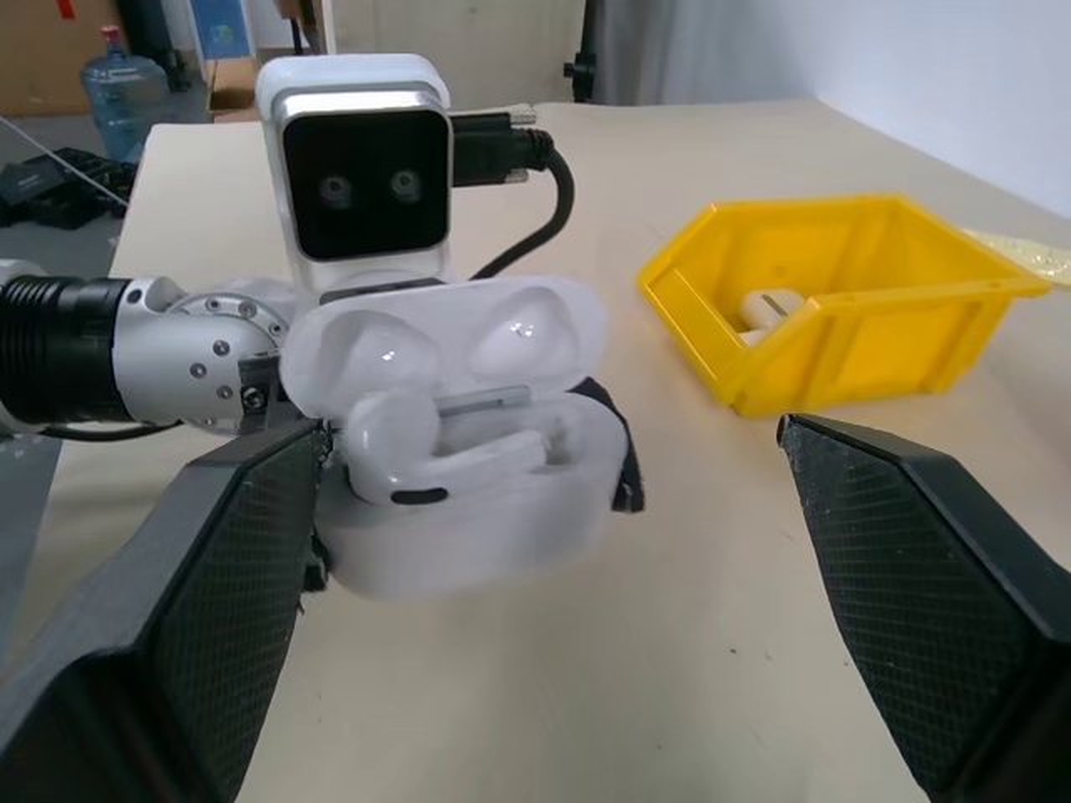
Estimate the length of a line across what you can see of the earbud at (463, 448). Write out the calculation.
Physical span ≈ 3.2 cm
Opposite edges: (347, 448), (546, 448)
Apparent span = 546 - 347 = 199 px
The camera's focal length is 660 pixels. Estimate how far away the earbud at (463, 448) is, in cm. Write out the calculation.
Distance from the camera = focal length × physical span / apparent span = 660 × 3.2 / 199 = 10.6 cm
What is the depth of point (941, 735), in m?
0.067
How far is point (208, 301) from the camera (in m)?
0.234
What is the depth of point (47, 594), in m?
0.252
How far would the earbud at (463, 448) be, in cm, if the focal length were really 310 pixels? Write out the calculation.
Distance from the camera = focal length × physical span / apparent span = 310 × 3.2 / 199 = 5.0 cm
